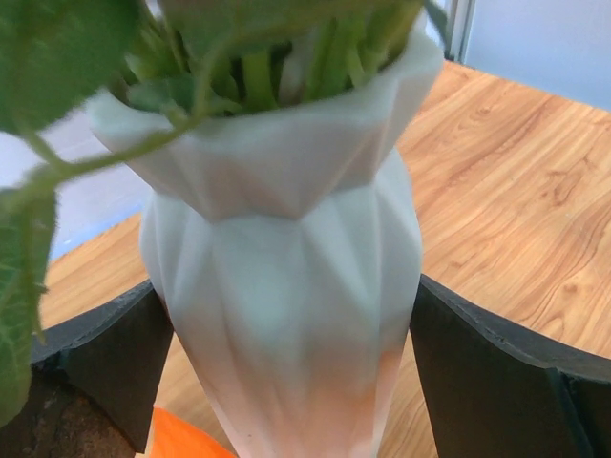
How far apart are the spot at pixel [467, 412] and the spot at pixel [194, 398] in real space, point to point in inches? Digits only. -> 8.6
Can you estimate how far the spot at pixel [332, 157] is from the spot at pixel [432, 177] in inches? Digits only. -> 14.3
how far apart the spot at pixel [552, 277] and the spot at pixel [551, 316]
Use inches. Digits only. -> 1.5
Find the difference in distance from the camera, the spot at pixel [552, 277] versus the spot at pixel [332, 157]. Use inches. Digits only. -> 9.7
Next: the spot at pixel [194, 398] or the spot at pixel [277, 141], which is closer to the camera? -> spot at pixel [277, 141]
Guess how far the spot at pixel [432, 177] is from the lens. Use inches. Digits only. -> 16.2
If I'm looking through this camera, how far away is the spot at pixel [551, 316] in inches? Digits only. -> 11.6
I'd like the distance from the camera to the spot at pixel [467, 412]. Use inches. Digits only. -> 4.0
